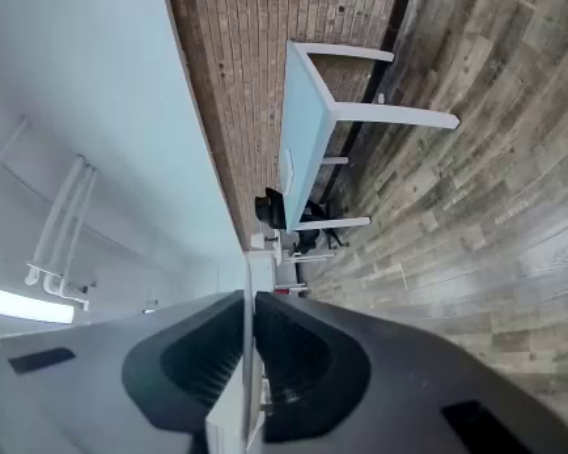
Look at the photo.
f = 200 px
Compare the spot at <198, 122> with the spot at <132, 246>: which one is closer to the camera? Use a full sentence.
Weighing the spot at <198, 122> against the spot at <132, 246> for camera distance, the nearer is the spot at <198, 122>.

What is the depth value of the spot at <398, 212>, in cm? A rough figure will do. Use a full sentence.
The distance between the lens and the spot at <398, 212> is 143 cm.

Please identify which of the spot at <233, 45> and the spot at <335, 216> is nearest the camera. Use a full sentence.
Between the spot at <233, 45> and the spot at <335, 216>, the one closer to the camera is the spot at <233, 45>.

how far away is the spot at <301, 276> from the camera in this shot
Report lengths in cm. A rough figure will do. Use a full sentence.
The image puts the spot at <301, 276> at a depth of 474 cm.

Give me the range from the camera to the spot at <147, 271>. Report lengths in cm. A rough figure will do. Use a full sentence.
From the viewpoint of this photo, the spot at <147, 271> is 321 cm away.

